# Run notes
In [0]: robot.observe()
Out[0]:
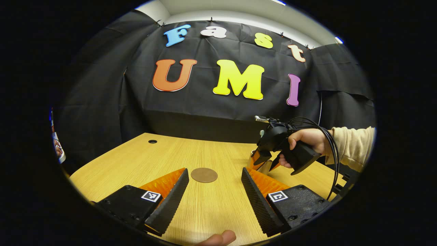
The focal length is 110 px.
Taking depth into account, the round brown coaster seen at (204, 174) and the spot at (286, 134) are 281mm apart.
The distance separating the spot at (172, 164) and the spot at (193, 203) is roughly 191mm.
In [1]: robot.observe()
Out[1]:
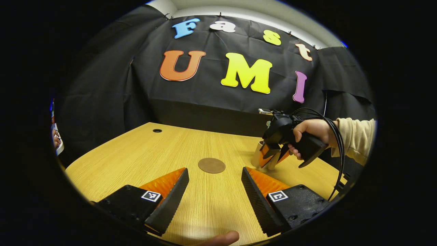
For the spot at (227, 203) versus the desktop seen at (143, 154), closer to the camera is the spot at (227, 203).
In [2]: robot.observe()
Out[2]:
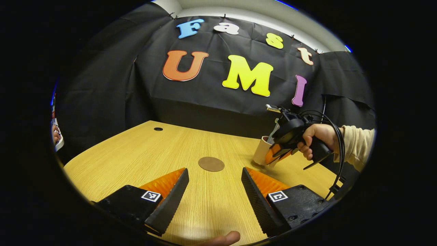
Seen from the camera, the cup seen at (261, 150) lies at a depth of 337mm.
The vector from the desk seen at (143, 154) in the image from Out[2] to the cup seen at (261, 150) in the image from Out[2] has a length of 388mm.
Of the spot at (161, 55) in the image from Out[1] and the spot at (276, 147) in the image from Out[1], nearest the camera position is the spot at (276, 147) in the image from Out[1].
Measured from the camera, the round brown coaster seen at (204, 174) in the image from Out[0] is 314mm away.
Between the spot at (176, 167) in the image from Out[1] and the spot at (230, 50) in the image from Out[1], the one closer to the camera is the spot at (176, 167) in the image from Out[1].
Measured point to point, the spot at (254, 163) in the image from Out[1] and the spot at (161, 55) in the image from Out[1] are 889mm apart.
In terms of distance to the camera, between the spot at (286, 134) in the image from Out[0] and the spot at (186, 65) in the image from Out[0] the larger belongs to the spot at (186, 65) in the image from Out[0].
